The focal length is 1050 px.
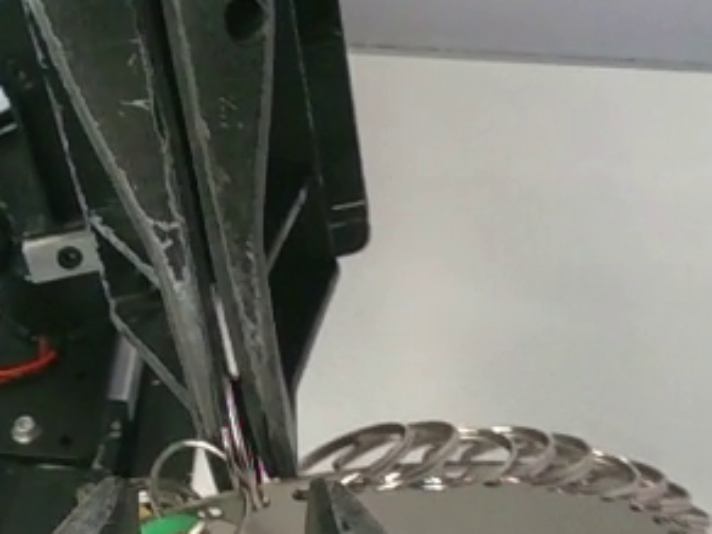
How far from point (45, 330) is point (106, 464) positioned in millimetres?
82

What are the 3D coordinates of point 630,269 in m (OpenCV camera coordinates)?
(0.155, 0.003, 0.627)

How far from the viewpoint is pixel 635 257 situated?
2.081ft

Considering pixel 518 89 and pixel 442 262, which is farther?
pixel 518 89

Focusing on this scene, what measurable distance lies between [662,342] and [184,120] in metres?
0.453

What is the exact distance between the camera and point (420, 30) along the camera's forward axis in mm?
813

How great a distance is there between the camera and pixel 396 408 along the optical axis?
55.2 cm

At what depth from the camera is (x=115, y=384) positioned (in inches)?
21.37

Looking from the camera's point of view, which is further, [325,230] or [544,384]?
[544,384]

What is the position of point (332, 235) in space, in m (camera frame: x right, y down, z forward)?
(-0.006, -0.007, 0.241)

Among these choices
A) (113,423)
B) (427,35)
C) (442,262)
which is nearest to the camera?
(113,423)

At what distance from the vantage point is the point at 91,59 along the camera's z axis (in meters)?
0.189

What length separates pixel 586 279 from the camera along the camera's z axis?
2.036 feet

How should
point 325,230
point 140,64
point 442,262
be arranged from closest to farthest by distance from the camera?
point 140,64, point 325,230, point 442,262

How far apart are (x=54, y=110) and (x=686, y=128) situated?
56.8 centimetres

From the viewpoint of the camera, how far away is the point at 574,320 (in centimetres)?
60.0

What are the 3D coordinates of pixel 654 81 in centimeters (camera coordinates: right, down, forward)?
(19.5, -12.0, 74.0)

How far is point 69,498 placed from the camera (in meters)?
0.499

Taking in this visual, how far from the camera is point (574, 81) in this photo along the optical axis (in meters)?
0.734

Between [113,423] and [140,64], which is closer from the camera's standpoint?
[140,64]

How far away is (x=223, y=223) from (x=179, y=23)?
0.127ft

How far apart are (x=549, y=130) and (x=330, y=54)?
493mm
